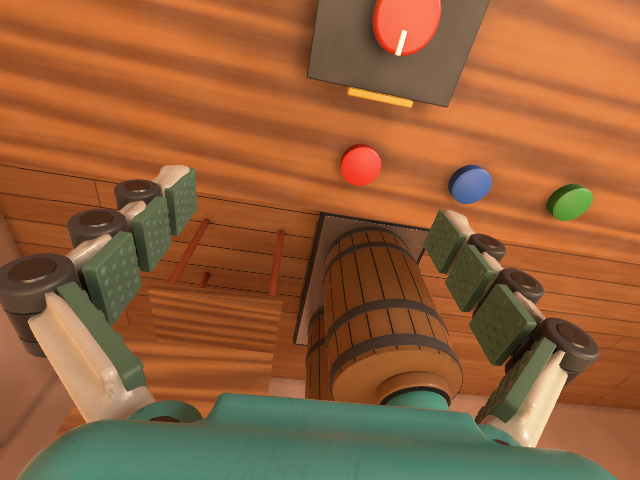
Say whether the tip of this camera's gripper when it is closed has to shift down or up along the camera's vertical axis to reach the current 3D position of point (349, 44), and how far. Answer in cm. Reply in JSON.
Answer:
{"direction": "up", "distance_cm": 20.4}

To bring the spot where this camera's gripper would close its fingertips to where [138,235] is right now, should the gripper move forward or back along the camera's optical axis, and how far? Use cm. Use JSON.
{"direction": "back", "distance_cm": 5.0}

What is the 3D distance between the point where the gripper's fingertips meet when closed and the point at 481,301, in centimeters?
8.1

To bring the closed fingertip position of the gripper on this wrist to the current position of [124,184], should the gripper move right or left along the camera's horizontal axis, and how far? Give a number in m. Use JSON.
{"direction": "left", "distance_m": 0.070}

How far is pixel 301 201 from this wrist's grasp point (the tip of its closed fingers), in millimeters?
359

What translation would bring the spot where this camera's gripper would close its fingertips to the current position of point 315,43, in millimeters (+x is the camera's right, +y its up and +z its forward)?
(-4, 204, 189)

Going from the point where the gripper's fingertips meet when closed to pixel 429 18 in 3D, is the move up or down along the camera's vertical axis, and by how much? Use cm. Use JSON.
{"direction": "up", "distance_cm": 20.4}

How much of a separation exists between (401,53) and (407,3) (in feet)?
0.135

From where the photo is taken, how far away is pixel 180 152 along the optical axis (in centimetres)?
45.3

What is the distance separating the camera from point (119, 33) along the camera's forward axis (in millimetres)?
370

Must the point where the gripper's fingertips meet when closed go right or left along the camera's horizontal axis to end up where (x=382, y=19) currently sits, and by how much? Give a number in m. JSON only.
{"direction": "right", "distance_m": 0.062}

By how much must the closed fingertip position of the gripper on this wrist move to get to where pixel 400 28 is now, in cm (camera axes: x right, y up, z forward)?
(8.1, 19.7, 15.4)

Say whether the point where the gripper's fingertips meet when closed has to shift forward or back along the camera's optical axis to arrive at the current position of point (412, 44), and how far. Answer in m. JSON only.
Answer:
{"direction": "forward", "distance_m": 0.162}

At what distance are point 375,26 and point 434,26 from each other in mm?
59

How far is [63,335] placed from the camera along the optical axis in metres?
0.065

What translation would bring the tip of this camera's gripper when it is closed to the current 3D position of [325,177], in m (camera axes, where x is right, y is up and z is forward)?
(0.009, 0.084, 0.331)

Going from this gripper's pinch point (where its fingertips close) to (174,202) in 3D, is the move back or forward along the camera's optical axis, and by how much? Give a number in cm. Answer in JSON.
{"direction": "back", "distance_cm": 3.0}

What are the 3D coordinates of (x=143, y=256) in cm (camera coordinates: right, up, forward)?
(-6.0, -0.6, 10.4)

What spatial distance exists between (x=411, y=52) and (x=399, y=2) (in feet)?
0.148

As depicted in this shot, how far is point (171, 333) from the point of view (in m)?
1.059
